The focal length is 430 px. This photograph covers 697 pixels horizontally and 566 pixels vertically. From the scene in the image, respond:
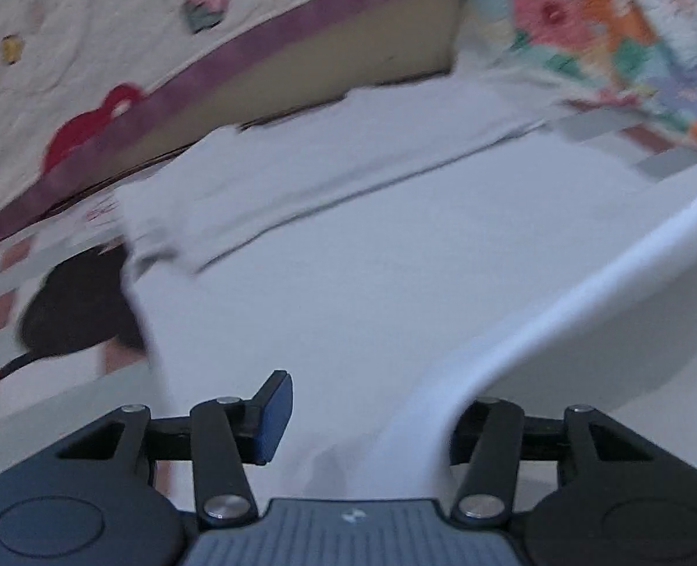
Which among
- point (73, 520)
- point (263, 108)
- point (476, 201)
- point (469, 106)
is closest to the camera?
point (73, 520)

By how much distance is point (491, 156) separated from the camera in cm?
42.7

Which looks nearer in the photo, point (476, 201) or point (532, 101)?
point (476, 201)

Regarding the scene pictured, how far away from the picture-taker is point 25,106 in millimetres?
455

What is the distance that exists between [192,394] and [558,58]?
69.7 centimetres

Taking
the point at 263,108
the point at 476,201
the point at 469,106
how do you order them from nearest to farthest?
the point at 476,201, the point at 469,106, the point at 263,108

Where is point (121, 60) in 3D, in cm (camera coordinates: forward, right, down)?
(48.2, -31.1, -30.4)

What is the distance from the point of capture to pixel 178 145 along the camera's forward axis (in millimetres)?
589

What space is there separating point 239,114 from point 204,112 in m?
0.05

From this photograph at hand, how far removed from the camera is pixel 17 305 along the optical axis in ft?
1.30

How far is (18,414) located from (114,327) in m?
0.12

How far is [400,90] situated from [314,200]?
0.29m

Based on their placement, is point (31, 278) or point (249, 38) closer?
point (31, 278)

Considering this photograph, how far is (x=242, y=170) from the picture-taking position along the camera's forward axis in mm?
454

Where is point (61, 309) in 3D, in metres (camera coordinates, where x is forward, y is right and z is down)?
(0.375, -0.291, 0.027)

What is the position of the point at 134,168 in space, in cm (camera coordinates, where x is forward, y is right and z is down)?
(57.9, -31.9, -17.1)

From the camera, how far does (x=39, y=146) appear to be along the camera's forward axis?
0.49m

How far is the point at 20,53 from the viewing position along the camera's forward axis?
40.9 cm

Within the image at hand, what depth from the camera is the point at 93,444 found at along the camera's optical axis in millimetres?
78

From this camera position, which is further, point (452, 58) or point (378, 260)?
point (452, 58)

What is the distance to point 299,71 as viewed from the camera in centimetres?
58.9

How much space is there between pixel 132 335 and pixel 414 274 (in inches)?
9.21

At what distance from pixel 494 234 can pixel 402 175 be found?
0.386 ft
